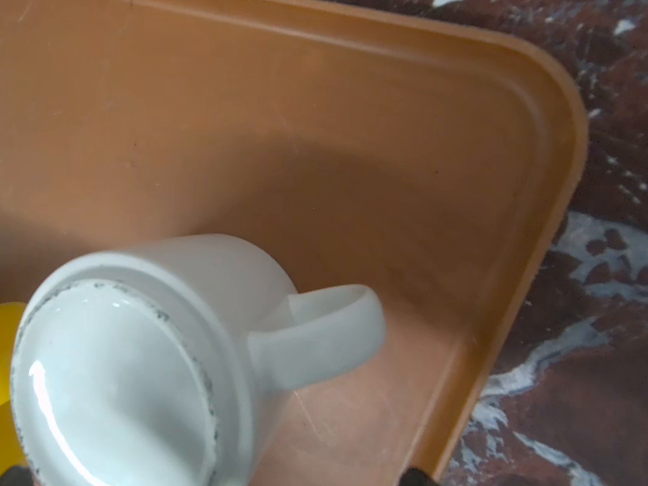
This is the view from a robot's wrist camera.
What depth would a depth sensor at the camera report for the round white mug at pixel (119,408)? (in m) Answer in a sentence.
The camera is 0.100 m from the round white mug at pixel (119,408).
Looking from the camera, how much further away is the surface at (530,329) than the surface at (44,347)? (in m) Answer in a sentence.
The surface at (530,329) is 0.068 m farther back.
How far away does the surface at (545,304) sit from the point where this was shot? (in m) Tell me briefly.
Looks like 0.169 m.
What's the camera's distance to the surface at (458,259)? (in m) Answer in a sentence.
It's roughly 0.168 m from the lens.
Range to the surface at (68,26)? (in m) Tell me briefly.
Around 0.180 m.
How far apart, point to point, are the surface at (458,259) and the round white mug at pixel (119,408)? (in m) Tell me briefly.
Roughly 0.126 m in a straight line.
From where this photo was taken, how far away is the surface at (208,229)? (in m) Answer in a sentence.
That's 0.179 m.
